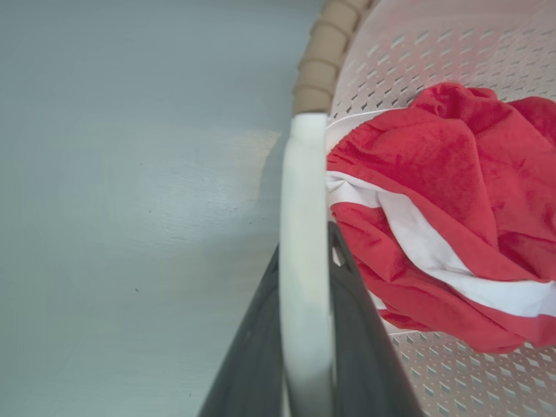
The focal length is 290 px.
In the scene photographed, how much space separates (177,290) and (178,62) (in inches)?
6.36

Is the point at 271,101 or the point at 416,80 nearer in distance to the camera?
the point at 416,80

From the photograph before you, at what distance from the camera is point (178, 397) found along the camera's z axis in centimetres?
21.8

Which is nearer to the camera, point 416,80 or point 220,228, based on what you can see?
point 416,80

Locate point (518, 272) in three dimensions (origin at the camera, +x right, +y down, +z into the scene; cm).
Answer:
(12.6, 3.4, 13.5)

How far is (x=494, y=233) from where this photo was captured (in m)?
0.138

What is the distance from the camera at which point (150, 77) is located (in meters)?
0.201

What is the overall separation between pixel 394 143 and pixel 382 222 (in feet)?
0.161

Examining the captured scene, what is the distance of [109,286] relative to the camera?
0.690 ft

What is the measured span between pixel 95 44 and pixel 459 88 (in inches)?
9.52

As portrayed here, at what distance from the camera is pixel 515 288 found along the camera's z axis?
0.456 feet

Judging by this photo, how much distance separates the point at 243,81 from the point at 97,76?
98 mm

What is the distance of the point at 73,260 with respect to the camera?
20.8 centimetres

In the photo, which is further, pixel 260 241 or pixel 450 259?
pixel 260 241

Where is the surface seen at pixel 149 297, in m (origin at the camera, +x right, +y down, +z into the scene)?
(-0.091, 0.064, 0.212)

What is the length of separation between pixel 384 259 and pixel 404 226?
2.4cm

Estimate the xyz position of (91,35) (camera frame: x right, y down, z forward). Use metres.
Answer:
(-0.126, -0.117, 0.195)

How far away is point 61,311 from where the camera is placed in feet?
0.688

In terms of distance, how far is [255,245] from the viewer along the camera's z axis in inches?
8.37

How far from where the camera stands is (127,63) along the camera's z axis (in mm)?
199

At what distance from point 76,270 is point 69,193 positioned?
5.3cm
